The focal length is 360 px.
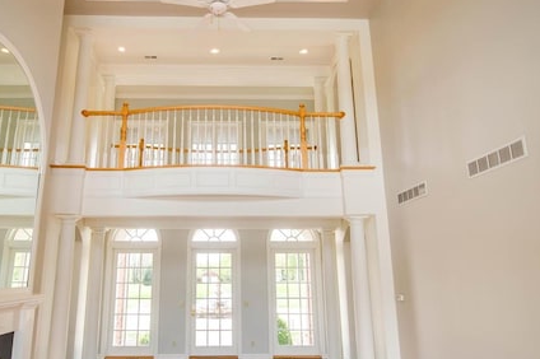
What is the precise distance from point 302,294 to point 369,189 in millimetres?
3358

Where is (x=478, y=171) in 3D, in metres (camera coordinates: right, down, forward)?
(1.72, -0.06, 3.35)

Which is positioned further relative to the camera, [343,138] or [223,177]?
[343,138]

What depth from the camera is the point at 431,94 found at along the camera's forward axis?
4.09 m

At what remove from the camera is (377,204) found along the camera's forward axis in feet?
16.3

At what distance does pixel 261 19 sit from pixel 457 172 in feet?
12.0

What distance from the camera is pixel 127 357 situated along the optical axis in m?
6.42

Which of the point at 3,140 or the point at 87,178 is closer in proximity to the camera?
the point at 3,140

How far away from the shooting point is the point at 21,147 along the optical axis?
3061 millimetres

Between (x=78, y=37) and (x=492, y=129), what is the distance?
5.55 m

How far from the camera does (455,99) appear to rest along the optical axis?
146 inches

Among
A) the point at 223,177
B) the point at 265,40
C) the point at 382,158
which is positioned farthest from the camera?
the point at 265,40

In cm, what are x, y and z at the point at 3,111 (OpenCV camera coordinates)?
(-228, -58, 281)

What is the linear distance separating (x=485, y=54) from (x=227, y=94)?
5.28 meters

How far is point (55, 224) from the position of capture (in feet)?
14.2

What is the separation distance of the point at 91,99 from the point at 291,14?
3728mm

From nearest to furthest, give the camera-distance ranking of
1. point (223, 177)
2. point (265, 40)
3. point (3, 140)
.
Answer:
point (3, 140) < point (223, 177) < point (265, 40)

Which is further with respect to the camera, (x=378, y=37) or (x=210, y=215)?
(x=378, y=37)

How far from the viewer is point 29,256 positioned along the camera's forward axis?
3047 mm

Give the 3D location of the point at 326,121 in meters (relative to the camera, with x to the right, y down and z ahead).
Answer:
(0.92, -0.98, 6.47)

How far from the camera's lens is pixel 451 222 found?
3695mm

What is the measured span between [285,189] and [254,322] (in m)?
3.67

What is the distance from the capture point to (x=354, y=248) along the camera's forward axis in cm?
493
